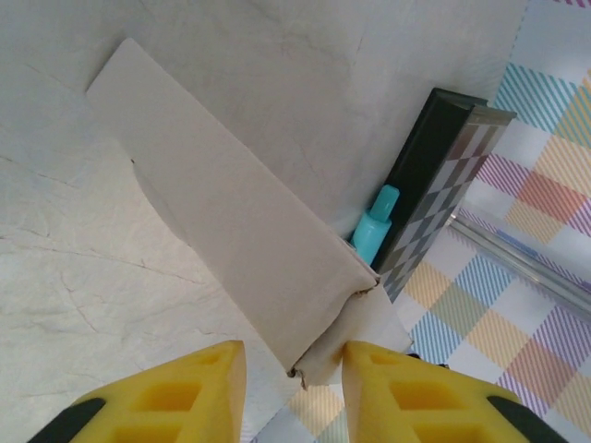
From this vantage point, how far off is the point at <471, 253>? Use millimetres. 821 millimetres
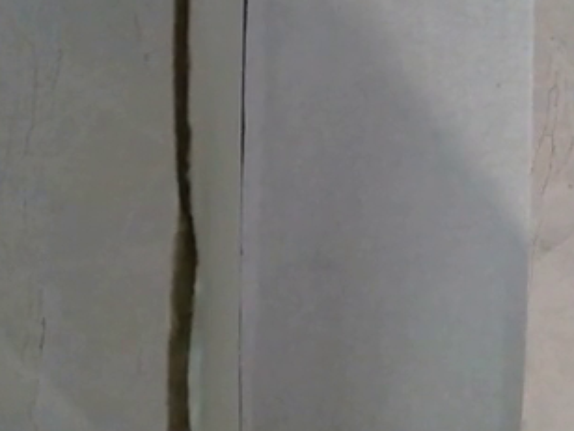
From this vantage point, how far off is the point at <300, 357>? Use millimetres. 62 millimetres
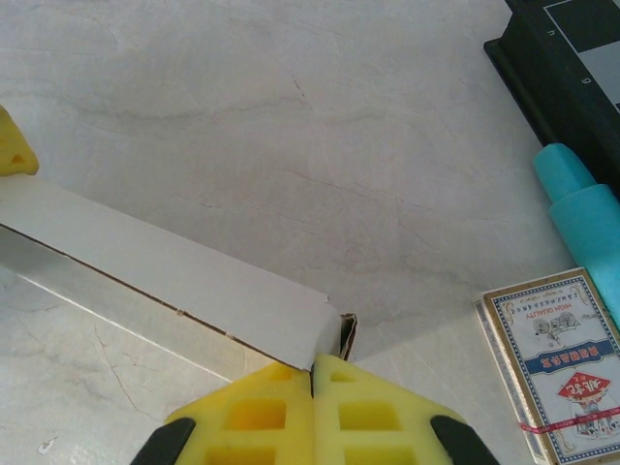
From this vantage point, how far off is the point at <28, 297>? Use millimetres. 247 millimetres
